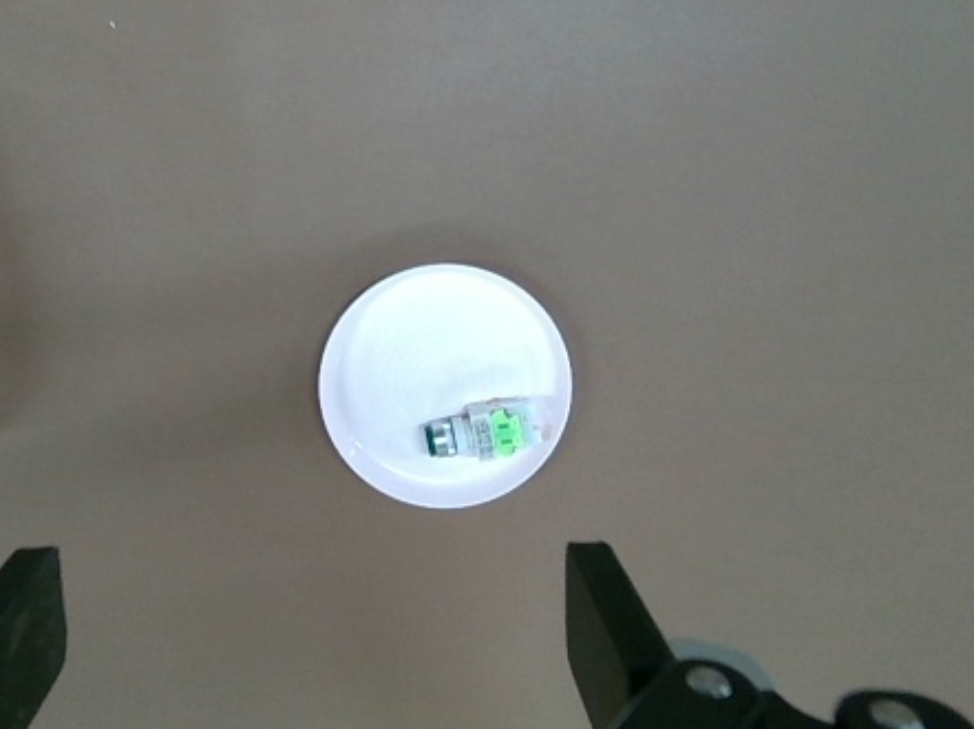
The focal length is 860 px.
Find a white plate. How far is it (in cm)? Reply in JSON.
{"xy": [438, 339], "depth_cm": 63.2}
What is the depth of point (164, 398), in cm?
65.4
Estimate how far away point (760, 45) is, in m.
0.601
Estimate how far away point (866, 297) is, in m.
0.623
